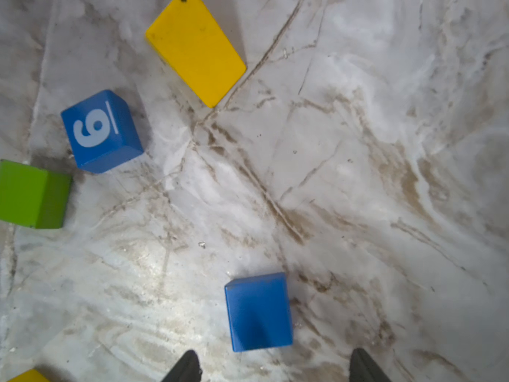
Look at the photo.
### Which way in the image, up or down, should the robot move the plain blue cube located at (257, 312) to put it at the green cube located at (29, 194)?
up

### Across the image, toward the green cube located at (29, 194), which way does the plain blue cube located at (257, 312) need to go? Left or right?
left

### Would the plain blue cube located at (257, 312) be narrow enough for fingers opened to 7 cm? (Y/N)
Y

